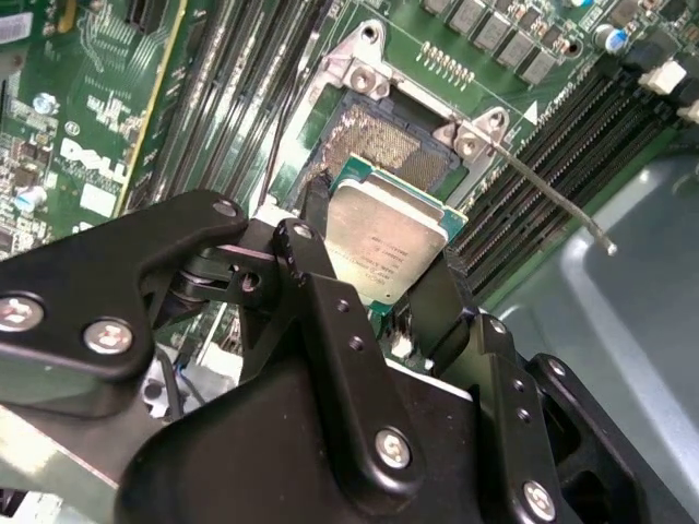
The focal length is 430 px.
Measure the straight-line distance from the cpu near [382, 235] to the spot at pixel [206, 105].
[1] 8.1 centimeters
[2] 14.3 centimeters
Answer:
1
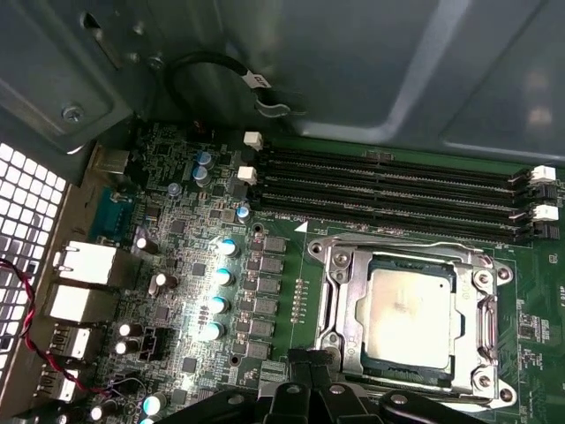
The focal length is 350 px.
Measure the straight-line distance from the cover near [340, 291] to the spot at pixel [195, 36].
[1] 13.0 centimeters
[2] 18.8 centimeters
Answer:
1
